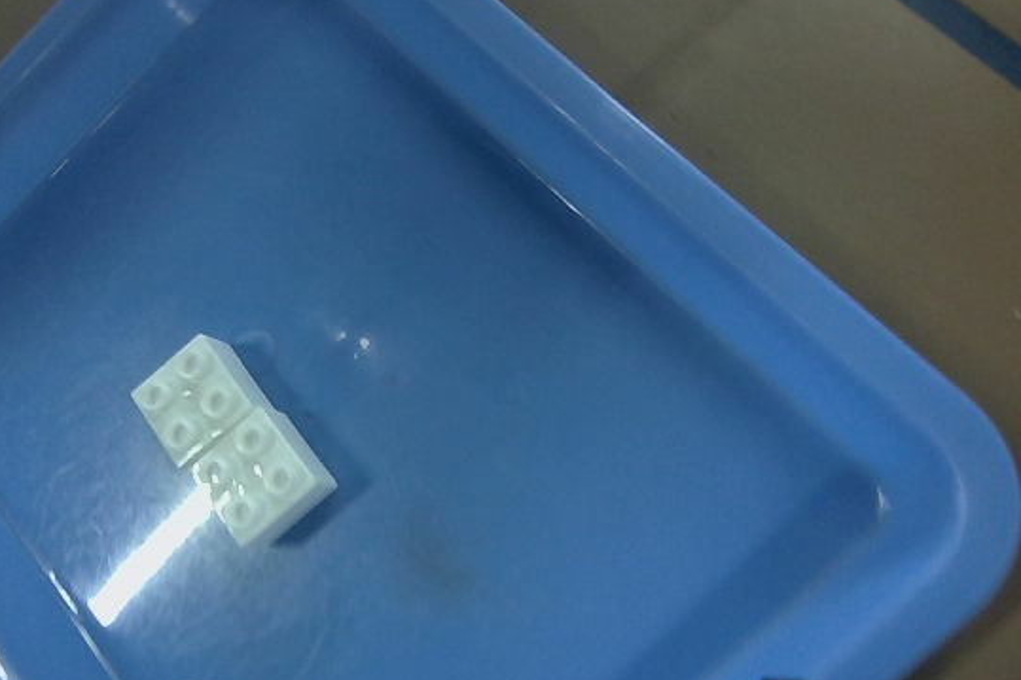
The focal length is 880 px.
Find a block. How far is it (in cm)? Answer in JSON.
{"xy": [266, 476], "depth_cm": 26.8}
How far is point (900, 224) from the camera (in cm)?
25.3
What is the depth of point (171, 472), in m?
0.301
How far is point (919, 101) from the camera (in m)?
0.257
